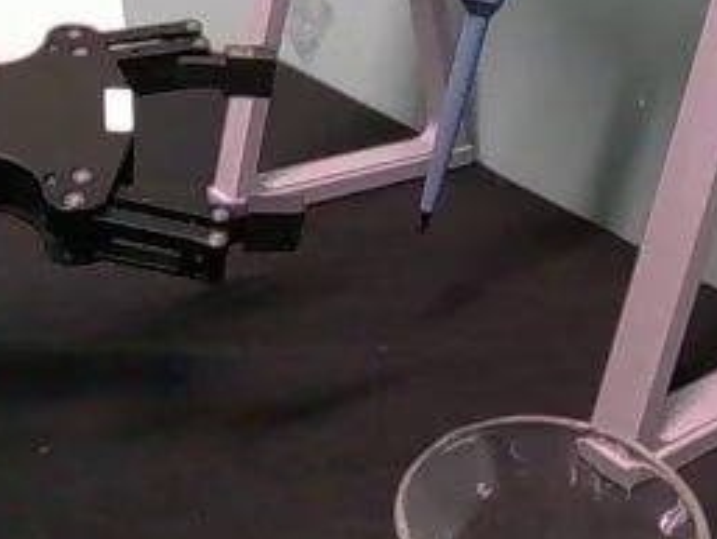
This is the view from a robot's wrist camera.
Q1. If you measured straight from the spot at pixel column 389, row 280 to the spot at pixel column 676, row 252 with a ruler, what would you get? I need it in cm. A rough figure will do. Tell me briefly.
A1. That's roughly 20cm.

Q2. Which of these two is further from the camera: the spot at pixel column 333, row 74, the spot at pixel column 389, row 280? Tell me briefly.
A2. the spot at pixel column 333, row 74

Q3. farther from camera: the spot at pixel column 676, row 252 or the spot at pixel column 523, row 305? Tell me briefly.
A3. Farther: the spot at pixel column 523, row 305

Q4. Estimate how far from the lens the spot at pixel column 592, row 57 is. I need it in cm. A rough figure will do. Tell me briefly.
A4. Depth: 58cm.

Q5. What is the depth value of the spot at pixel column 232, row 344? I need it in cm. A rough figure will do. Tell me briefly.
A5. Depth: 48cm.

